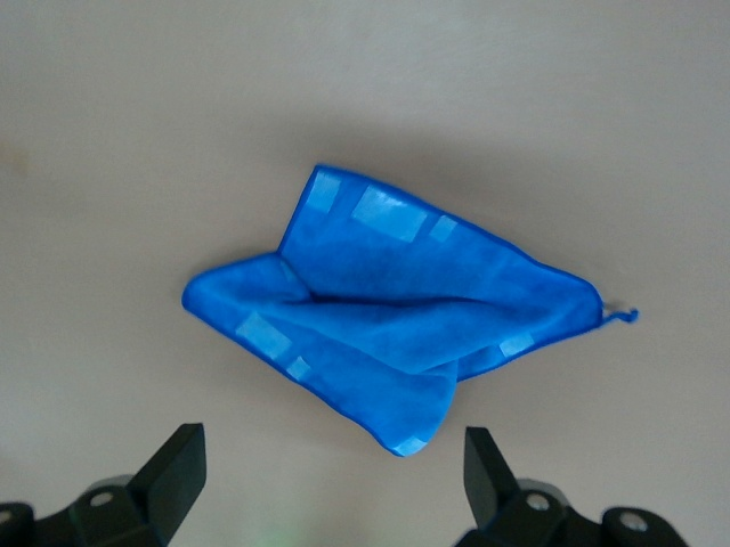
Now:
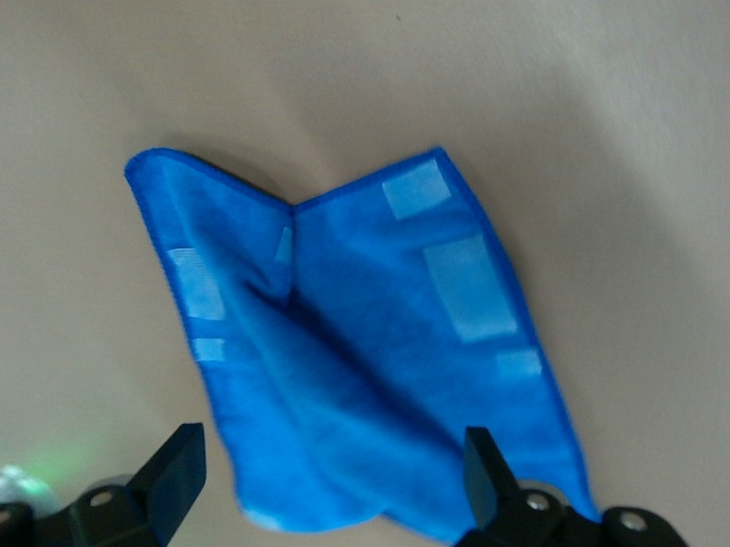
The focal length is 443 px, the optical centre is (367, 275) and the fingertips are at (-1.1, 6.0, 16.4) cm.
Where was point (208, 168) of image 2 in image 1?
[222, 268]
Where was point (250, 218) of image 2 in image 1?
[261, 272]
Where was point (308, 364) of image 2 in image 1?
[344, 317]
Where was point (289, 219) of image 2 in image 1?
[279, 258]
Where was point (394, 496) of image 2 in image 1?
[449, 351]
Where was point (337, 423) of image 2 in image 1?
[384, 334]
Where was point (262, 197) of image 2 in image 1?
[259, 258]
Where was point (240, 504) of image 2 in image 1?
[391, 453]
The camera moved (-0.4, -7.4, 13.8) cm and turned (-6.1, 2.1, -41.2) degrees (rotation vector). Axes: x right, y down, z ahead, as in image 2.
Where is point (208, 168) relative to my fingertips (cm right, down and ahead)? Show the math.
Same point in image 1: (222, 268)
Lens distortion: small
Corrected for the turn = (222, 268) rotated by (6.1, -2.1, 41.2) degrees = (261, 121)
Parallax in x = 261 - 208 = 53 px
Pixels from centre = 261 - 367 = -106 px
Depth = (focal length * move right - pixels from centre * move ahead) / parallax = (443 * (-0.4) - (-106) * 13.8) / 53 = (-177.2 - (-1462.8)) / 53 = 1285.6 / 53 = 24.3 cm
Right of the camera = (x - centre x) * depth / focal length = (208 - 367) * 24.3 / 443 = -8.7 cm
Down from the camera = (y - centre y) * depth / focal length = (168 - 275) * 24.3 / 443 = -5.9 cm
Offset = (right, down, depth) - fingertips = (-8.7, -5.9, 24.3) - (-1.1, 6.0, 16.4) = (-7.6, -11.9, 7.9) cm
Between the fingers? no
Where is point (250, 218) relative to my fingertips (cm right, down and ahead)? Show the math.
Same point in image 1: (261, 272)
Lens distortion: small
Corrected for the turn = (261, 272) rotated by (6.1, -2.1, 41.2) degrees = (289, 152)
Parallax in y = 152 - 218 = -66 px
Pixels from centre = 152 - 275 = -123 px
Depth = (focal length * move down - pixels from centre * move ahead) / parallax = (443 * (-7.4) - (-123) * 13.8) / (-66) = (-3278.2 - (-1697.4)) / (-66) = -1580.8 / (-66) = 24.0 cm
Right of the camera = (x - centre x) * depth / focal length = (250 - 367) * 24.0 / 443 = -6.3 cm
Down from the camera = (y - centre y) * depth / focal length = (218 - 275) * 24.0 / 443 = -3.1 cm
Offset = (right, down, depth) - fingertips = (-6.3, -3.1, 24.0) - (-1.1, 6.0, 16.4) = (-5.2, -9.1, 7.6) cm
Between the fingers? no
